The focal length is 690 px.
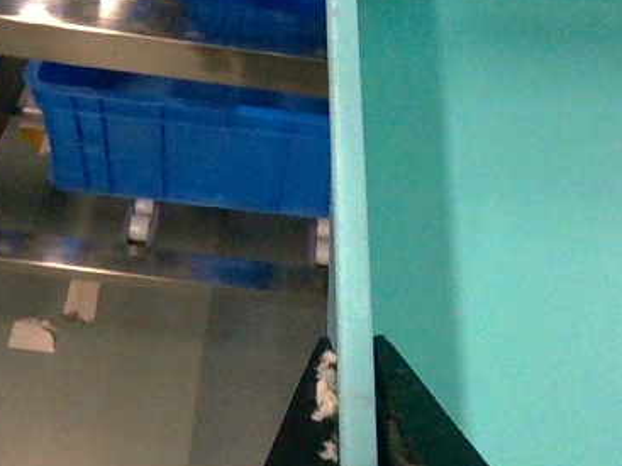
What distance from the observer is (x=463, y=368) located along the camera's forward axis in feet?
0.58

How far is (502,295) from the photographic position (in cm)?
18.4

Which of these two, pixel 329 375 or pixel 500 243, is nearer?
pixel 329 375

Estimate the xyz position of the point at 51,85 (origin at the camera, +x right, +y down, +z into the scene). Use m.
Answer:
(-0.252, -0.144, 0.650)

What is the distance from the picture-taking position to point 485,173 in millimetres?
195

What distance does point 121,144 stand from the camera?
71.8 cm

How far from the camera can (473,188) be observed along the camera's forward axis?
19.3cm

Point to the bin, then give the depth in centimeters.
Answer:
[580,210], 19.3 centimeters

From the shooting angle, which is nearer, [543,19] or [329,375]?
[329,375]

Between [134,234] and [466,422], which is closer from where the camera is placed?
[466,422]

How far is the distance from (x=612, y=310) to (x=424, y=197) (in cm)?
5.8

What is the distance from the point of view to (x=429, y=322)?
18.0cm

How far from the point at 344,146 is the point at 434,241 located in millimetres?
105

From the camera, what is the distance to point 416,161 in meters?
0.20

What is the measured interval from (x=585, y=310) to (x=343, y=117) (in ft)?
0.40

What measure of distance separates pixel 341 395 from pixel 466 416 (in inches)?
4.12

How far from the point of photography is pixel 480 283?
0.606 feet

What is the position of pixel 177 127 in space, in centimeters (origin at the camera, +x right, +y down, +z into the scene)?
(-13.7, -10.8, 69.1)
